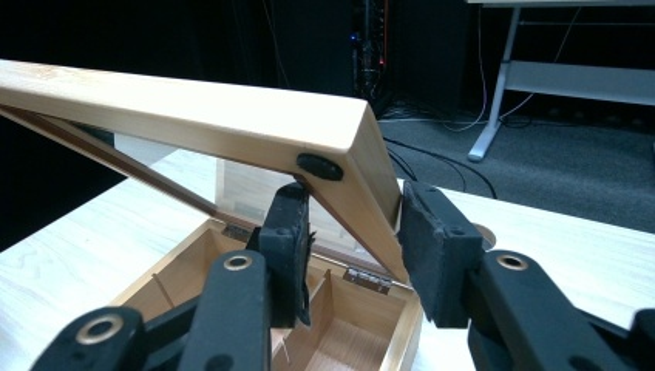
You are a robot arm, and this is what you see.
Please report the distance between the lens and the point at [31, 313]. I need it in metres. Digits only.
0.36
Please report the distance between the lens and the point at [499, 209]. I need it in metres. Digits only.
0.45
Please report the distance between the lens and the point at [399, 25]. I need it in metres. Digits only.
2.01
Please report the distance between the lens and the point at [458, 82]. I need it in metres. Digits only.
1.95
Please report the distance between the lens and the point at [431, 65]. I need it in metres. Digits only.
2.01
